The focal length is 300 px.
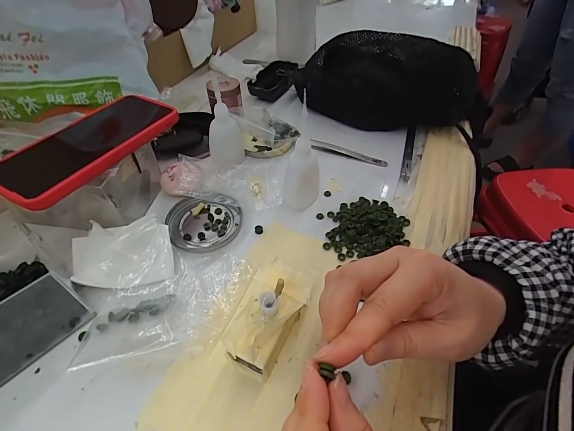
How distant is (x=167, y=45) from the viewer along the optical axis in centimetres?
50.9

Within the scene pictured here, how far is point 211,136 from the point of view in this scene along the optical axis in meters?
0.362

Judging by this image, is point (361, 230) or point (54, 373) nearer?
point (54, 373)

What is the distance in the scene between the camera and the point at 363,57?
16.37 inches

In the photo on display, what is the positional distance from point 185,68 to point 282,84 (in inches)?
7.35

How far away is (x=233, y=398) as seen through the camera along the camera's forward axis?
0.219m

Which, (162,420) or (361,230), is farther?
(361,230)

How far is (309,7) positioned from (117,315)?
540 millimetres

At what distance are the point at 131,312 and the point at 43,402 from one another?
79mm

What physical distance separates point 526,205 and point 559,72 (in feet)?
2.572

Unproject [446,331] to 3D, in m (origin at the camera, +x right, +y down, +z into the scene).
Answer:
(0.090, 0.065, 0.169)

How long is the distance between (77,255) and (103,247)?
2.3cm

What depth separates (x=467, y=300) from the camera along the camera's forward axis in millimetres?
174

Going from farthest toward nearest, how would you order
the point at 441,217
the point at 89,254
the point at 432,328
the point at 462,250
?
the point at 441,217 > the point at 89,254 > the point at 462,250 > the point at 432,328

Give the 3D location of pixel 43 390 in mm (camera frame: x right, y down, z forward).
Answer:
(-180, 129, 224)

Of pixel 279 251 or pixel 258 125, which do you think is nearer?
pixel 279 251

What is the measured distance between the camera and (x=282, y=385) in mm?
222

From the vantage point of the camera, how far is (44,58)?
37.3 cm

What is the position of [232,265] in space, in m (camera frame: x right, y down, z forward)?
(-0.050, 0.046, 0.277)

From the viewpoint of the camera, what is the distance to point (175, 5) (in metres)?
0.480

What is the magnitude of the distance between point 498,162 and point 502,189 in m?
0.887

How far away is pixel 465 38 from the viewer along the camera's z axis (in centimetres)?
68.3

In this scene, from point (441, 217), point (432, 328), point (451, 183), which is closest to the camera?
point (432, 328)
